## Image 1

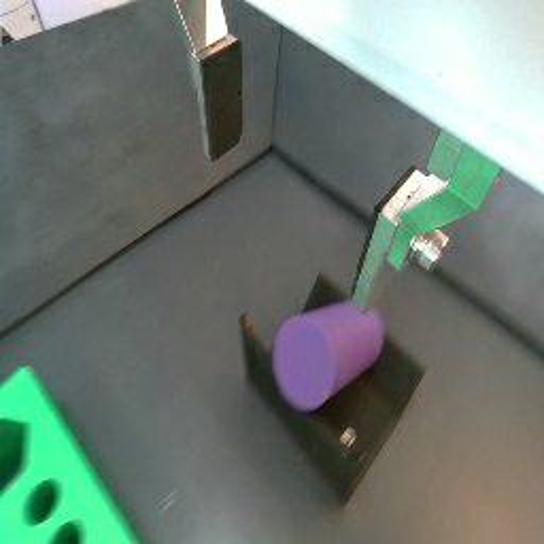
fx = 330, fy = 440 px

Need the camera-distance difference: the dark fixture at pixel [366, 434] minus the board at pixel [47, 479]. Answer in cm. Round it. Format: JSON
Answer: {"estimate_cm": 5}
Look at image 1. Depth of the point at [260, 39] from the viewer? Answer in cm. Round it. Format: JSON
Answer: {"estimate_cm": 51}
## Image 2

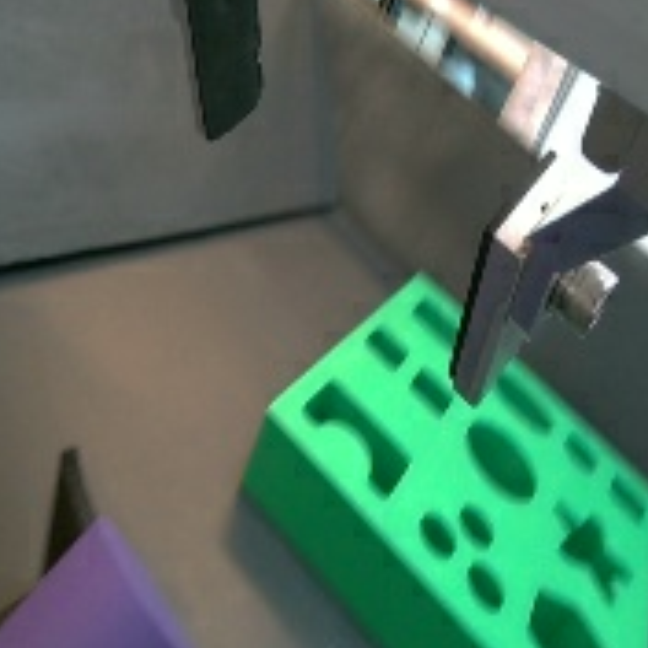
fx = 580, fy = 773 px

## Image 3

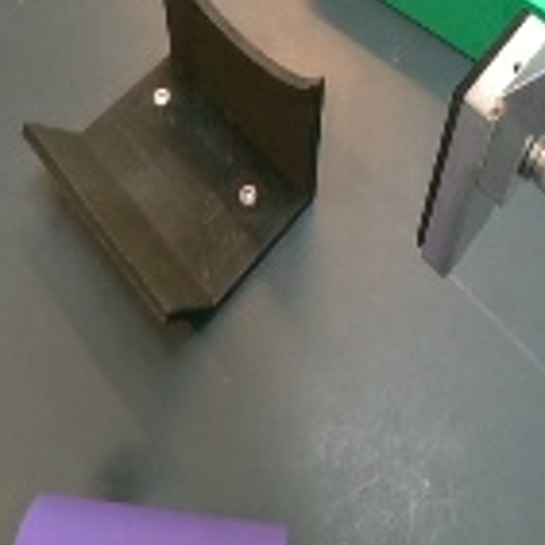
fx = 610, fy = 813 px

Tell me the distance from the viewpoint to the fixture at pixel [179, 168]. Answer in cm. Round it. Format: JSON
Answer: {"estimate_cm": 34}
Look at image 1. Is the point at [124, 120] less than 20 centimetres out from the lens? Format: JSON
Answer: {"estimate": false}
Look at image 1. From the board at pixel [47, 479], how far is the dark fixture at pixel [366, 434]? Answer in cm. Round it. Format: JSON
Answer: {"estimate_cm": 25}
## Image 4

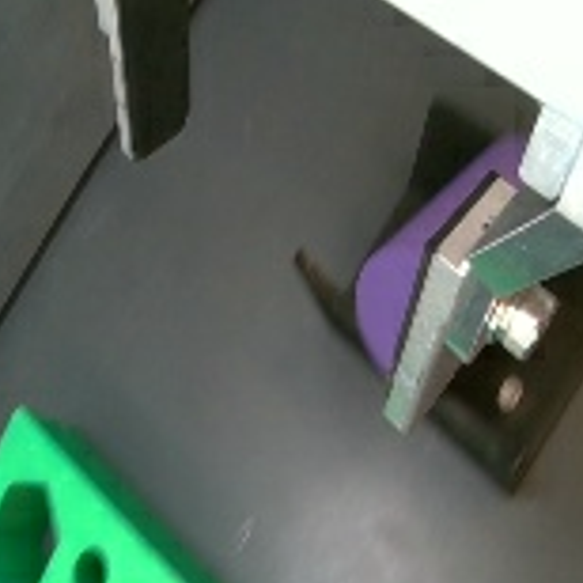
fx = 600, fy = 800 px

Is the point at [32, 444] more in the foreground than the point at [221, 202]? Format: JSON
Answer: {"estimate": true}
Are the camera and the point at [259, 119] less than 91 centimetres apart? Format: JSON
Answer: {"estimate": true}
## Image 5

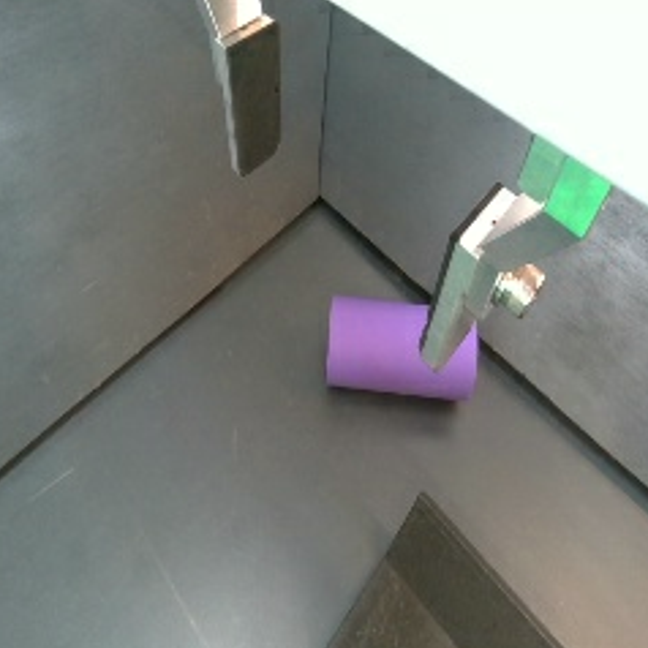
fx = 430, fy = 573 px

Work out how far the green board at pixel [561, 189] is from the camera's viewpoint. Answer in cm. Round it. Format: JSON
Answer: {"estimate_cm": 9}
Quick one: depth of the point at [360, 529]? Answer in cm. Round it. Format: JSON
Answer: {"estimate_cm": 28}
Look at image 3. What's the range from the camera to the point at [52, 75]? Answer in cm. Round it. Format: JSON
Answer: {"estimate_cm": 38}
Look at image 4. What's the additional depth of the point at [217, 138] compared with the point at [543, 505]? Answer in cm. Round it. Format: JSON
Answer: {"estimate_cm": 12}
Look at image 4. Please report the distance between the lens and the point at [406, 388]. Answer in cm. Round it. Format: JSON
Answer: {"estimate_cm": 13}
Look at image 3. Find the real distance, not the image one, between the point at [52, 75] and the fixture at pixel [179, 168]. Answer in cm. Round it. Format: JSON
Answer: {"estimate_cm": 11}
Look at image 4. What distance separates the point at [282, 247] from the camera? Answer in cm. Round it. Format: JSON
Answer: {"estimate_cm": 38}
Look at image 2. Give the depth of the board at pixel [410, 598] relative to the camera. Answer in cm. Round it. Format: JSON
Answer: {"estimate_cm": 30}
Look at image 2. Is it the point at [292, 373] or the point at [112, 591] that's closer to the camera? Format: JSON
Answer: {"estimate": "point at [112, 591]"}
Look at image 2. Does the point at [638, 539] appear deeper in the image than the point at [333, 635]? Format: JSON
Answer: {"estimate": true}
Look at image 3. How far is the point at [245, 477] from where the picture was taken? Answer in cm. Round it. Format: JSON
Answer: {"estimate_cm": 29}
